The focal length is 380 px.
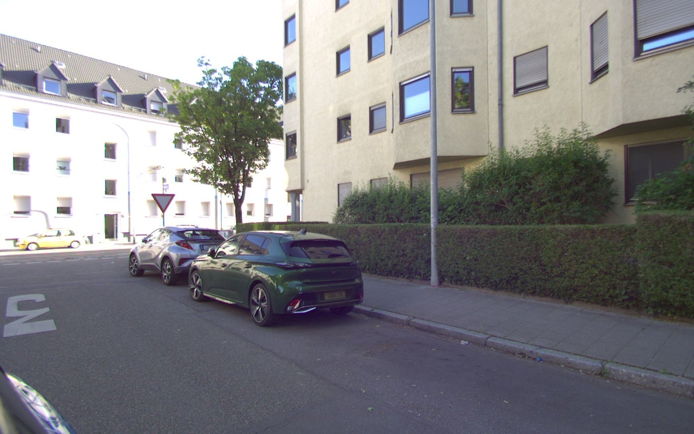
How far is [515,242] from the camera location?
281 inches

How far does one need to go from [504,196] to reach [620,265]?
2.82 metres

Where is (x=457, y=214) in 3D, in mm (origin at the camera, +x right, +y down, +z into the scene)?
(2692, -63, 9238)

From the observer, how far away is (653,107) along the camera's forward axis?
724cm

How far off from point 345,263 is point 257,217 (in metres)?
37.4

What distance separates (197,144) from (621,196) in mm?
17333

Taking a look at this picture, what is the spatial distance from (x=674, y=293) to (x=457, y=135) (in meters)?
6.62

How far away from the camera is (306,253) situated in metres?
5.53

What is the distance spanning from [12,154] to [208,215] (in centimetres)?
1563

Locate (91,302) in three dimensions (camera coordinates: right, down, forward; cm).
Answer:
(-513, 166, 746)

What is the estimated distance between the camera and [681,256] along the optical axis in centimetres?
510

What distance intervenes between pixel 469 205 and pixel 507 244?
1912mm

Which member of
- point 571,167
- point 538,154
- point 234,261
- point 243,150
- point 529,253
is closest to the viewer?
point 234,261

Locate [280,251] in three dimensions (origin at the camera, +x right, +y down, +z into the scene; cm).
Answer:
(-101, 50, 568)

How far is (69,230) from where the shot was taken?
26.4 m

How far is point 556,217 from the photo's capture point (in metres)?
7.60

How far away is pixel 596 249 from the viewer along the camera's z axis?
20.0 feet

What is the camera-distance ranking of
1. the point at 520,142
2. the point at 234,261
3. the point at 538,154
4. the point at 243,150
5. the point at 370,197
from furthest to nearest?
the point at 243,150
the point at 370,197
the point at 520,142
the point at 538,154
the point at 234,261

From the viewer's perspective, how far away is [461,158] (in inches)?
443

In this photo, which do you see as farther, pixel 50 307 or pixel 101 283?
pixel 101 283

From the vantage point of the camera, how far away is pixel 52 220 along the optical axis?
92.3 feet

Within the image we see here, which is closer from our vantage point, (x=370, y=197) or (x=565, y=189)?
(x=565, y=189)

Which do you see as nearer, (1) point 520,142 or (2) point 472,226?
(2) point 472,226
